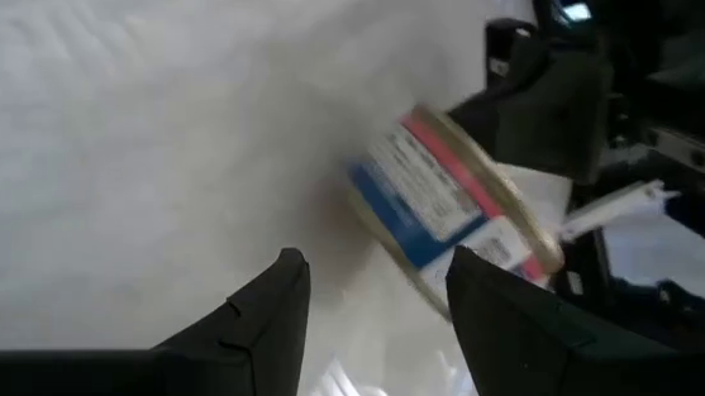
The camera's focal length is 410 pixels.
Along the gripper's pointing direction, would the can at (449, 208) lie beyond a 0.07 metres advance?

no

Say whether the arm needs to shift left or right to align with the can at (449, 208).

right

